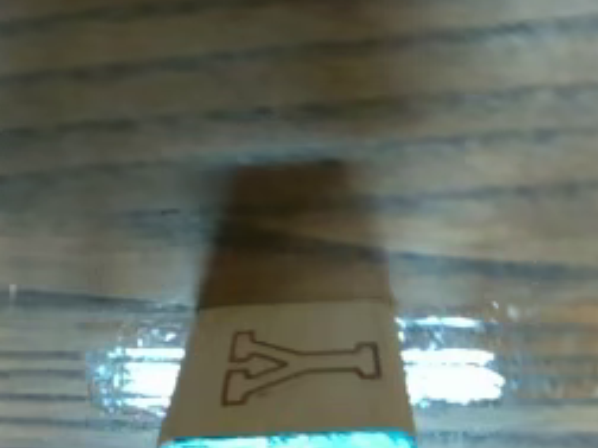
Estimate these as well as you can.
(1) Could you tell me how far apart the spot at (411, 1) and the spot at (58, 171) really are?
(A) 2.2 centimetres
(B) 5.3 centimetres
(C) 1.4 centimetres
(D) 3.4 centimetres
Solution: B
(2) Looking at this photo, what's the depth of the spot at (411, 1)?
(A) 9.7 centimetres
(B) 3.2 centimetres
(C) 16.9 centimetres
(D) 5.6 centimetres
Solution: A
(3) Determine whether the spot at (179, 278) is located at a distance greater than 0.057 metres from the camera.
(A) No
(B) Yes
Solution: B
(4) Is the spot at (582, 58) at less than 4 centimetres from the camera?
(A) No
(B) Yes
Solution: A
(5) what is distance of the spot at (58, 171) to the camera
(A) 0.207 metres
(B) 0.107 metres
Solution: B
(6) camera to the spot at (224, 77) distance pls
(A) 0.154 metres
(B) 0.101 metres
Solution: B
